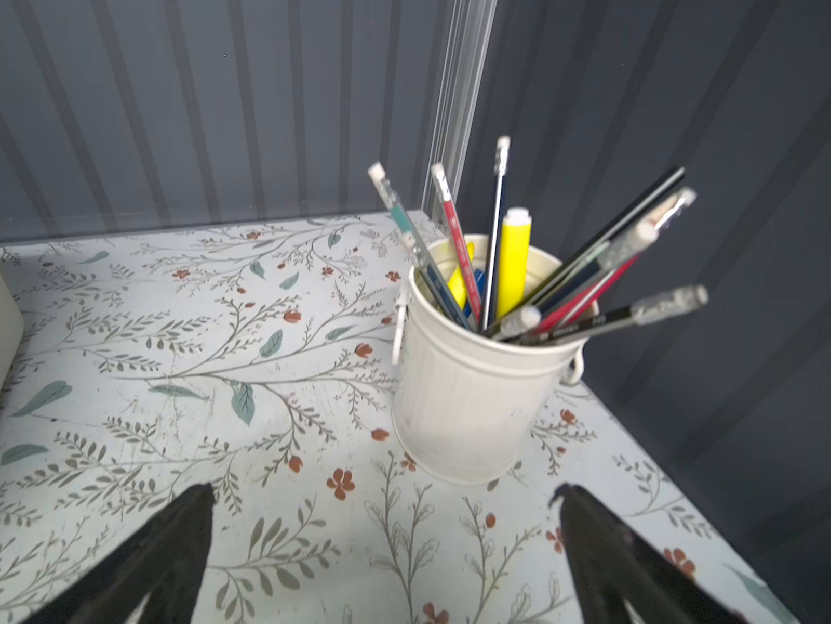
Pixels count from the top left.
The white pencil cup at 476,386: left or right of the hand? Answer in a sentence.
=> In this image, the white pencil cup at 476,386 sits on the gripper's right.
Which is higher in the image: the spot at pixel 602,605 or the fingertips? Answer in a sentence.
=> In the image, the fingertips appear higher than the spot at pixel 602,605.
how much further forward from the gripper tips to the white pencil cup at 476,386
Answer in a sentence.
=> In the gripper's forward direction, the gap from the tips to the white pencil cup at 476,386 measures 7.7 centimeters.
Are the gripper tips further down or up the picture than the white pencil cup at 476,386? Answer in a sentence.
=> In the picture, the gripper tips appear further down.
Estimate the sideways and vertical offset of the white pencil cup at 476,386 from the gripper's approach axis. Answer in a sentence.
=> To center the white pencil cup at 476,386 on the tool axis, the gripper moves 4.2 centimeters right and 2.3 centimeters down.
